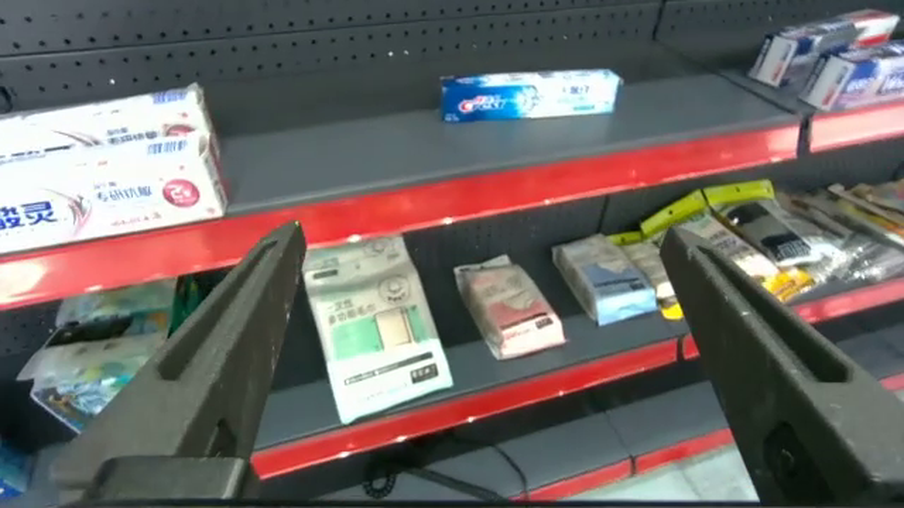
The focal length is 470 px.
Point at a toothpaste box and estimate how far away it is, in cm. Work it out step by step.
Pixel: (557, 92)
Edges: (443, 100), (618, 90)
Size in pixels = √((618 − 443)² + (100 − 90)²) = 175 px
Actual size ≈ 20.2 cm
Depth = focal length × actual size / size in pixels = 470 × 20.2 / 175 = 54.3 cm
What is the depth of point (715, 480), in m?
1.163
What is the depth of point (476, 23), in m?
0.682
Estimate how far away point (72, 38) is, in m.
0.571
